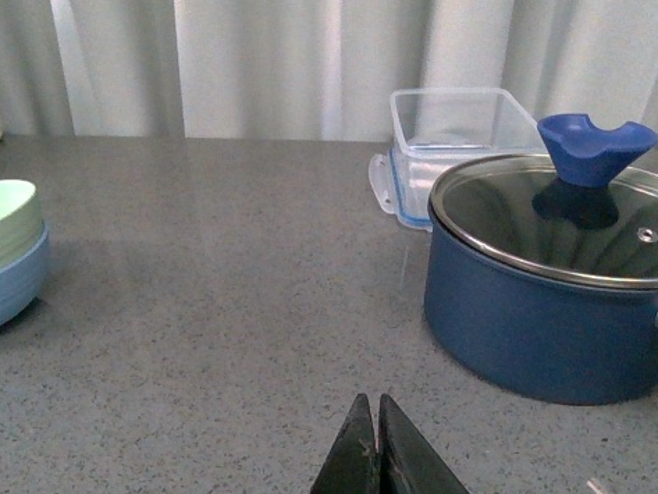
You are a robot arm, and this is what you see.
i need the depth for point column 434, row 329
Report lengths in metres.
Roughly 0.359 m.
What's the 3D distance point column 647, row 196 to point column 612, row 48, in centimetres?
Roughly 39.0 cm.
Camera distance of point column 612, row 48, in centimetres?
Roughly 65.6 cm.
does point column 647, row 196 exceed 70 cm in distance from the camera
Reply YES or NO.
NO.
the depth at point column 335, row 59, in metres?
Roughly 0.682 m.
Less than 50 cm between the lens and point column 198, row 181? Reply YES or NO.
NO.
